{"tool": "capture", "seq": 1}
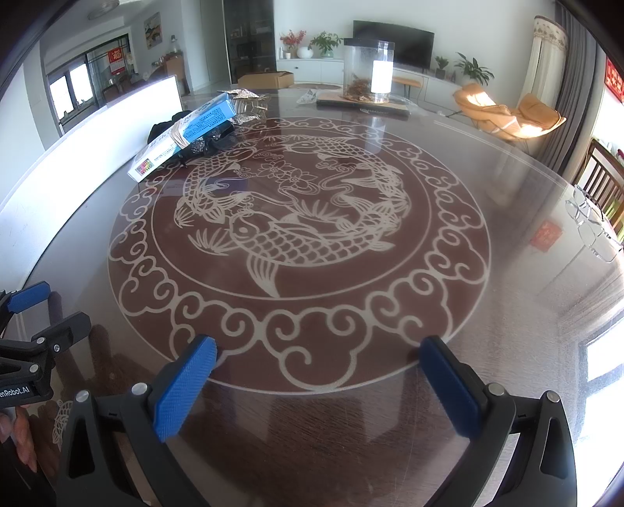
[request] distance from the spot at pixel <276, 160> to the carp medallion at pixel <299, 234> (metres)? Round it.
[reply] 0.11
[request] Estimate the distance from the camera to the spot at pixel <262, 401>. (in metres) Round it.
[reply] 0.10
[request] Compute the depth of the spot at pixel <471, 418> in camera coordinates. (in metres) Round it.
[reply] 0.05
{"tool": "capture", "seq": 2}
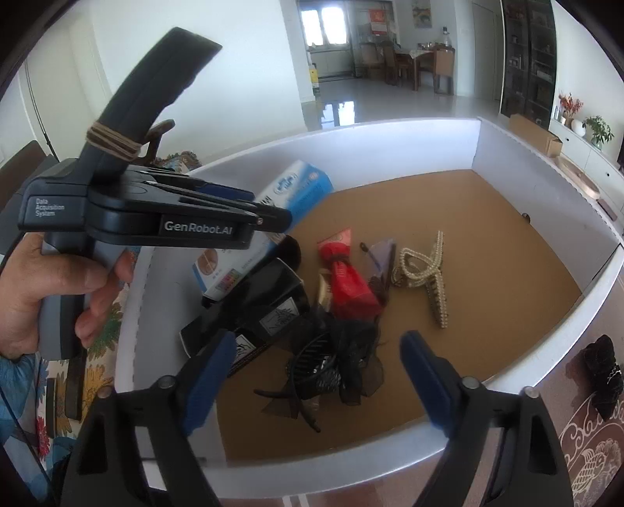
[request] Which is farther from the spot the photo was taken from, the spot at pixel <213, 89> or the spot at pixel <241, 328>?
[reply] spot at pixel <213, 89>
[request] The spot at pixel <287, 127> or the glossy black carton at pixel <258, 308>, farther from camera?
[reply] spot at pixel <287, 127>
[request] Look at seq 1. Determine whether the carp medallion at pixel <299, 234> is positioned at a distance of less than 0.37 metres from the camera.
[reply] Yes.
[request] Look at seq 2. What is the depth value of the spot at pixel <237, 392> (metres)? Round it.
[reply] 0.18
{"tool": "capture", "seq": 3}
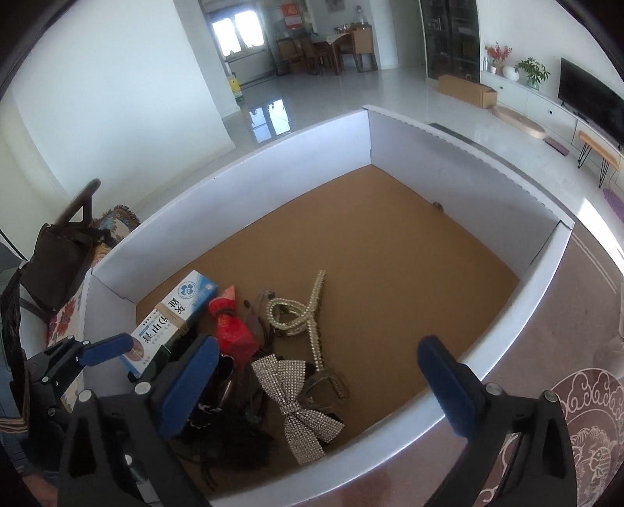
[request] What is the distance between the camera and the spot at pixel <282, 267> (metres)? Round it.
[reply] 0.28
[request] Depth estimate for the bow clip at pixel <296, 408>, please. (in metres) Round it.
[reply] 0.15
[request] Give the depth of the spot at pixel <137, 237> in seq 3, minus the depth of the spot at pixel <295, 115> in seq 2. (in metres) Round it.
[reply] -1.39
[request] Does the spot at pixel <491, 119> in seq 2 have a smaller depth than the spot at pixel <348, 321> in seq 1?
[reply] No.
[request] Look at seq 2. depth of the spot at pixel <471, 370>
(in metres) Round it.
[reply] 0.16
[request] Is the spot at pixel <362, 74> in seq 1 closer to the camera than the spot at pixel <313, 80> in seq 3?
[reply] Yes.
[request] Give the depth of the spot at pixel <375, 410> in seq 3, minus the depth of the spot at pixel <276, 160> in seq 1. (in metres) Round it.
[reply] -0.04
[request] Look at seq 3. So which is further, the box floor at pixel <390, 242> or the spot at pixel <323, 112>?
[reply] spot at pixel <323, 112>
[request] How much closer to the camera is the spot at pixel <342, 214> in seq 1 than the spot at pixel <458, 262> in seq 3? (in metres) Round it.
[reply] 0.07
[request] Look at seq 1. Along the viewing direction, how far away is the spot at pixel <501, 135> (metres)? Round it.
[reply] 1.15
